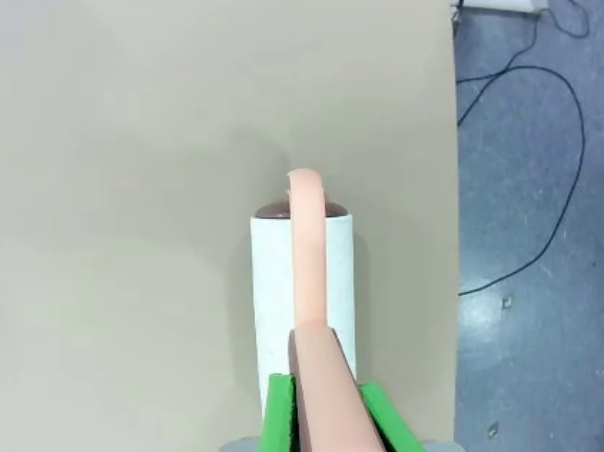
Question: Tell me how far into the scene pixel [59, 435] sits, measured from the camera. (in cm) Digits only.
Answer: 27.1

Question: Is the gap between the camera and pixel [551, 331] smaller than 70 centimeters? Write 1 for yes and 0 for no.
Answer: 0

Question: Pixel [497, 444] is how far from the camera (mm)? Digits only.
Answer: 1248

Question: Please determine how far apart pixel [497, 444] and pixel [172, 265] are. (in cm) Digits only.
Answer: 128.4

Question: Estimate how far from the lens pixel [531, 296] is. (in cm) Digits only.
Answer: 121.5

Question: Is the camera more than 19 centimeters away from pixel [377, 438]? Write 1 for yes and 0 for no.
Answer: 0

